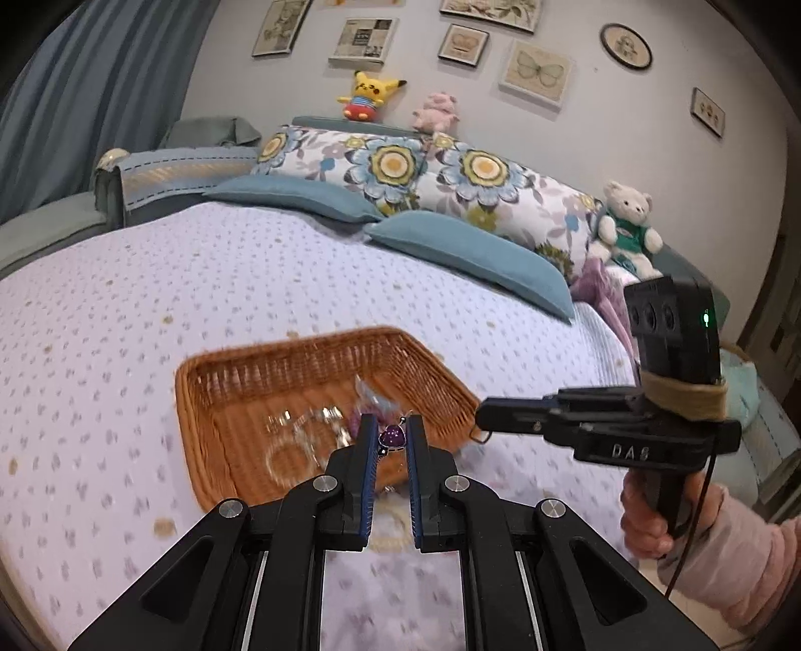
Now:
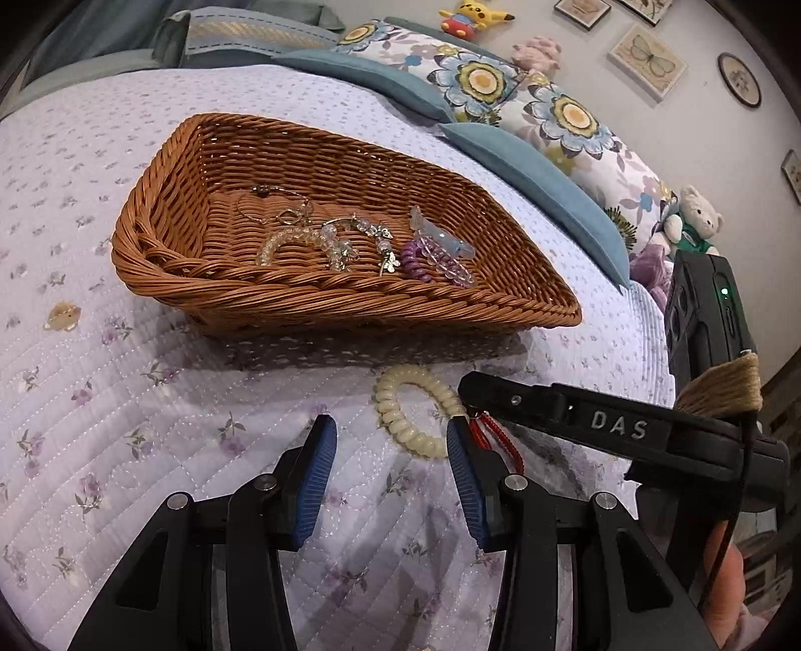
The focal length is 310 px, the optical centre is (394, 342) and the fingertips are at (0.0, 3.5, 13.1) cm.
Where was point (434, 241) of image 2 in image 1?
[371, 404]
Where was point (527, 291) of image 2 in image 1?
[450, 410]
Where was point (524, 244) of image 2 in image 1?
[439, 374]
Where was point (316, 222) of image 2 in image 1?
[289, 424]
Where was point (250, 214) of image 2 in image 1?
[244, 427]
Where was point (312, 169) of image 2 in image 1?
[272, 372]
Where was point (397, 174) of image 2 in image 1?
[332, 350]
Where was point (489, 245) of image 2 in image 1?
[416, 378]
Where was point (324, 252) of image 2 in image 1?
[301, 450]
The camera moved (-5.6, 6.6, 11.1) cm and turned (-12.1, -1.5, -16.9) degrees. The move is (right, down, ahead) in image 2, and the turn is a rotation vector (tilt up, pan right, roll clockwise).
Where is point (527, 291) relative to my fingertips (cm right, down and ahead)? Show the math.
Match in image 1: (450, 410)
Lens distortion: too large to triangulate
Estimated depth ~ 24.7 cm
Right of the camera ~ 11.5 cm
Down from the camera ~ -4.4 cm
From the fingertips = (right, down, depth) - fingertips = (11.5, -4.4, 24.7) - (0.0, 3.5, 13.1) = (11.5, -7.9, 11.6) cm
Between the fingers? no
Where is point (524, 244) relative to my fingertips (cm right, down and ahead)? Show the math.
Match in image 1: (439, 374)
Lens distortion: too large to triangulate
Estimated depth ~ 25.4 cm
Right of the camera ~ 11.8 cm
Down from the camera ~ -8.9 cm
From the fingertips = (right, down, depth) - fingertips = (11.8, -8.9, 25.4) - (0.0, 3.5, 13.1) = (11.8, -12.4, 12.3) cm
Between the fingers? no
